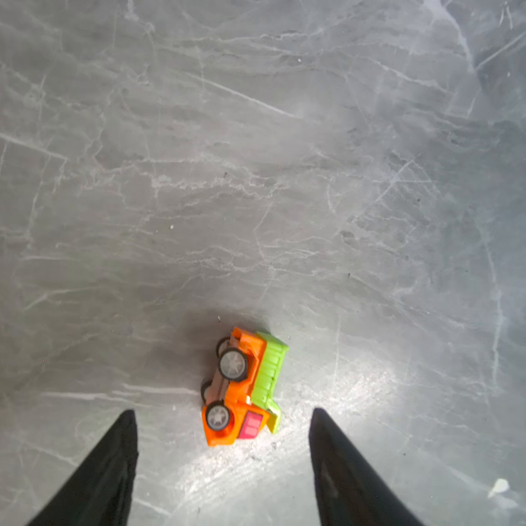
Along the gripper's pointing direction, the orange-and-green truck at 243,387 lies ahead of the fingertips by 0.03m.
